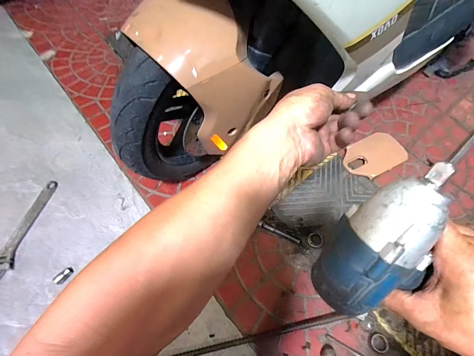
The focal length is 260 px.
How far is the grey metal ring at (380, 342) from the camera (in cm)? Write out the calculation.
Edges: (379, 333), (379, 353)
Physical size ~ 4.4 cm
Apparent size = 353 - 333 = 20 px
Distance from the camera = focal length * physical size / apparent size = 260 * 4.4 / 20 = 57.2 cm
